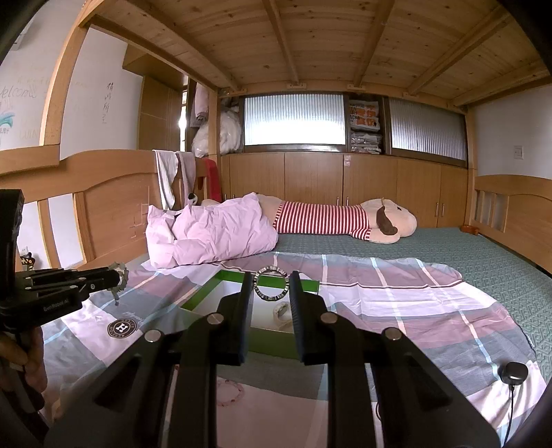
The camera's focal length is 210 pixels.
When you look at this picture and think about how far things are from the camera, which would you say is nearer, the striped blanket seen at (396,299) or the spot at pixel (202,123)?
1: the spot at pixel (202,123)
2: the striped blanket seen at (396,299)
2: the striped blanket seen at (396,299)
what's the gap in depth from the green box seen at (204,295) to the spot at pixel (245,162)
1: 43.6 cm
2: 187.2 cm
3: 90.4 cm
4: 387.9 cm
3: 90.4 cm
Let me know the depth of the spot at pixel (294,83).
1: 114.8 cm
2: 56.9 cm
1: 114.8 cm
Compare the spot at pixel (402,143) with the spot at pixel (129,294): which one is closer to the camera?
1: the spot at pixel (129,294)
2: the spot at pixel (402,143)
1: the spot at pixel (129,294)
